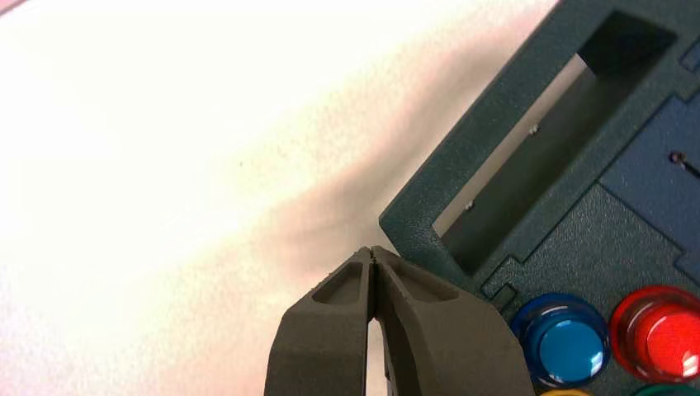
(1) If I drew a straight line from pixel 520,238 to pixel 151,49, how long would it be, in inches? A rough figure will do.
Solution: 9 in.
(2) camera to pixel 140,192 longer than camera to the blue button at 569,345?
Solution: Yes.
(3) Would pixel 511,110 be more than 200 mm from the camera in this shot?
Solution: No.
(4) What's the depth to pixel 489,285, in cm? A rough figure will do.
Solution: 13 cm.
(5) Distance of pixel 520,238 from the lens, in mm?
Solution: 126 mm.
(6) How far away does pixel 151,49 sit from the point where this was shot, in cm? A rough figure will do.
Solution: 21 cm.
